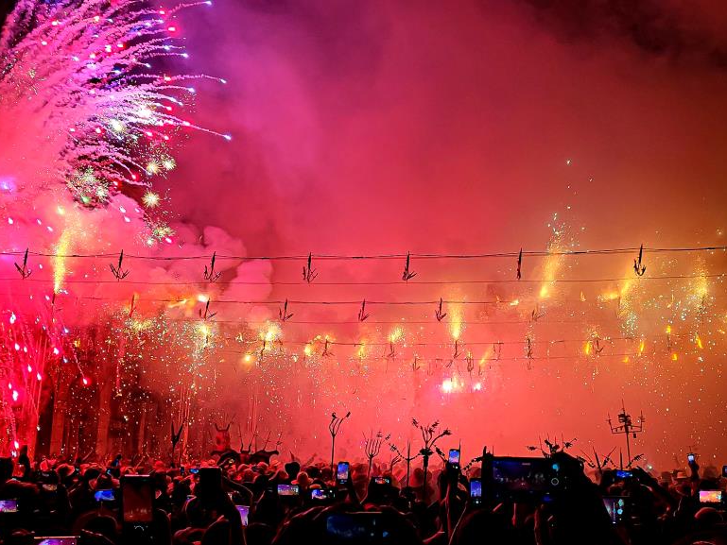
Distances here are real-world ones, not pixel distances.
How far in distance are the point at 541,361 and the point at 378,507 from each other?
29.5 metres

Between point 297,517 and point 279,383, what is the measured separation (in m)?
31.8

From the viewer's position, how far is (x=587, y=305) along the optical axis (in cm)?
3256

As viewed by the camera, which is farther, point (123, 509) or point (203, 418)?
point (203, 418)

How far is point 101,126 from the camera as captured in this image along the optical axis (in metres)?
16.2

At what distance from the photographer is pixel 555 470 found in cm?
493

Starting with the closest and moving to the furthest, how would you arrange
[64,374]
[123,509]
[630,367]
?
[123,509], [64,374], [630,367]

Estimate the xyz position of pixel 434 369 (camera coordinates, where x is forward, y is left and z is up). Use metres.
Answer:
(36.20, -3.74, -5.13)

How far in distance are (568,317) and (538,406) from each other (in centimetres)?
479

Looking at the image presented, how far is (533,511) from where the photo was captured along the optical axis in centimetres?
750

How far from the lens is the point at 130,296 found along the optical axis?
2750 centimetres

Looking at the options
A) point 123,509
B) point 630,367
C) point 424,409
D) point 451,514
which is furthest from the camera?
point 424,409

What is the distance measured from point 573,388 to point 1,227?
25.6 metres

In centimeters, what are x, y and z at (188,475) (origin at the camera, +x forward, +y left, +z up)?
(1497, 380, -442)

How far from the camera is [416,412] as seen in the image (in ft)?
121

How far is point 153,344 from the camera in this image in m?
30.8

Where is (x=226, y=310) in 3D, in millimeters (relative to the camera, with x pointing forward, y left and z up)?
(32854, 6541, -1805)

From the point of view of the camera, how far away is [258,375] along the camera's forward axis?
119ft

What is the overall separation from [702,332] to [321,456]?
1961 centimetres

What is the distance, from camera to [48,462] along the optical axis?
62.0 feet

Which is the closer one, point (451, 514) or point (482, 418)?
point (451, 514)

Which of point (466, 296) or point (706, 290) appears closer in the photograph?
point (706, 290)

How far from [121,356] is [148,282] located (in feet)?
11.5
